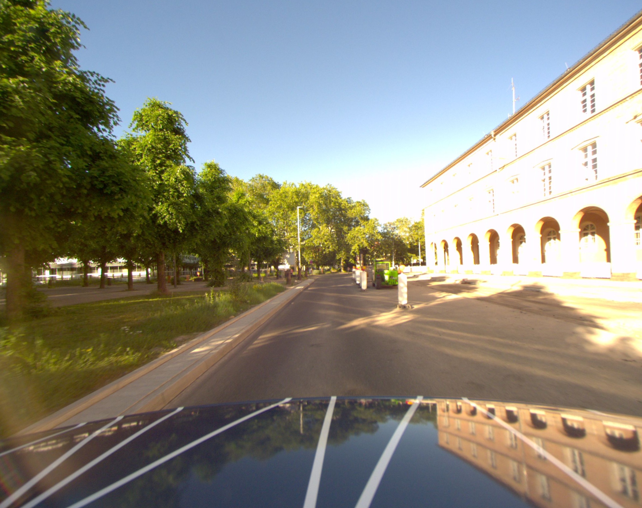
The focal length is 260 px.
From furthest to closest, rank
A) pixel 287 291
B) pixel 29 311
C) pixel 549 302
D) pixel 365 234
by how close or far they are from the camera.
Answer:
1. pixel 365 234
2. pixel 287 291
3. pixel 549 302
4. pixel 29 311

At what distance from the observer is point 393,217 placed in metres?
58.6

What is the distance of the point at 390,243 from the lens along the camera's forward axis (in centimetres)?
5519

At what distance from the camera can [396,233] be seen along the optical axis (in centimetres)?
6625

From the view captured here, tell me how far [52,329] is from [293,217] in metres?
41.5

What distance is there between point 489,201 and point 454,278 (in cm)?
864

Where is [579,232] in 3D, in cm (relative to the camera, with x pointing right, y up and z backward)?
(2020, 164, -1890)

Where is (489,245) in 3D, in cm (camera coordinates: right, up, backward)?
(2003, 100, -2917)

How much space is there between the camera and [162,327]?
6.25 meters

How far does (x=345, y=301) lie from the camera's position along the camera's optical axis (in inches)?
463

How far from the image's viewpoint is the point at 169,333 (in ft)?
18.0

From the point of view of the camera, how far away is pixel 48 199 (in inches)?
276

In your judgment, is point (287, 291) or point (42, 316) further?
point (287, 291)

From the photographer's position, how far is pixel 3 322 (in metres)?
7.46

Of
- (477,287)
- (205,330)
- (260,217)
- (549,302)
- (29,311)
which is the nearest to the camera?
(205,330)

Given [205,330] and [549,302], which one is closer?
[205,330]

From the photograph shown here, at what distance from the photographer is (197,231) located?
14.9m

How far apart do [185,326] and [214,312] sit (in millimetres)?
1485

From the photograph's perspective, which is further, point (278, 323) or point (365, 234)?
point (365, 234)

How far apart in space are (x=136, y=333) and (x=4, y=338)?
9.76 feet

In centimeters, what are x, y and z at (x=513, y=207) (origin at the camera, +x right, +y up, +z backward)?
(1715, 409, -2204)

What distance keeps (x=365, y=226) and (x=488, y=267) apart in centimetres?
2894

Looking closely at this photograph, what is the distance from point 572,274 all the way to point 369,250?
140ft
